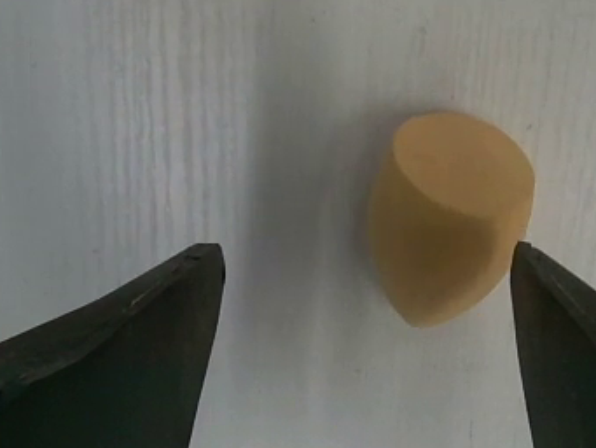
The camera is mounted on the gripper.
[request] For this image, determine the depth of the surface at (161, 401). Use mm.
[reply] The camera is 116mm from the surface at (161, 401).
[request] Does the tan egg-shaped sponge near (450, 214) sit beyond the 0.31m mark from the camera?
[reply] nope
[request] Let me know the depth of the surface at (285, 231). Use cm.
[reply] It's 19.4cm away.
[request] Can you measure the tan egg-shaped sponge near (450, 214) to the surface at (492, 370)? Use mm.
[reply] I get 72mm.
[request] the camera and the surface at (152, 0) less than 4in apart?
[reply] nope
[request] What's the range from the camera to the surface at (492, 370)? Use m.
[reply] Around 0.200m.
